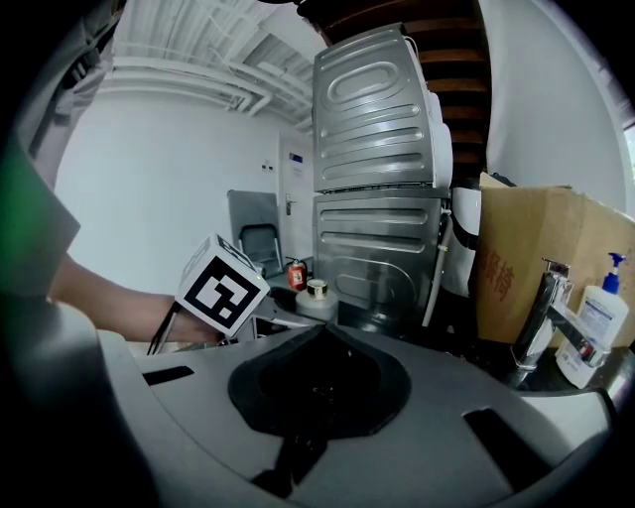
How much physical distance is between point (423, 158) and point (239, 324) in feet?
1.900

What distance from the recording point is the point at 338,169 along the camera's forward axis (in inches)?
21.19

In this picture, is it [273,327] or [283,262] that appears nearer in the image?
[273,327]

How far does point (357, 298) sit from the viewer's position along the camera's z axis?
61.5 cm

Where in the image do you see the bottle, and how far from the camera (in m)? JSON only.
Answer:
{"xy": [317, 297], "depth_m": 0.209}

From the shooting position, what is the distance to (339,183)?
550mm

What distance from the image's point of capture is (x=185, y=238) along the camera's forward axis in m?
1.204

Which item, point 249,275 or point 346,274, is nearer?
point 249,275

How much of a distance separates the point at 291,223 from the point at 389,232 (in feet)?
6.604

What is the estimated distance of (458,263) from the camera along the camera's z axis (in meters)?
0.805

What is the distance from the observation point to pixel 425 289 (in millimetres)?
447

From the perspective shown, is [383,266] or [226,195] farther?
[226,195]

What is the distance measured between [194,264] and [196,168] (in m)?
1.838

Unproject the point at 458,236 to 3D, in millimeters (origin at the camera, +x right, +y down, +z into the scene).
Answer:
(909, -112, 800)

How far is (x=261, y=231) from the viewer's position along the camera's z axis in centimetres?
173.0

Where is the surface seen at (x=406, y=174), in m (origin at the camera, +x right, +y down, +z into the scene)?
(0.263, -0.251, 0.407)

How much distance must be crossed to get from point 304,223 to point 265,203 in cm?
90.5

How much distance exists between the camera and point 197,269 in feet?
0.336
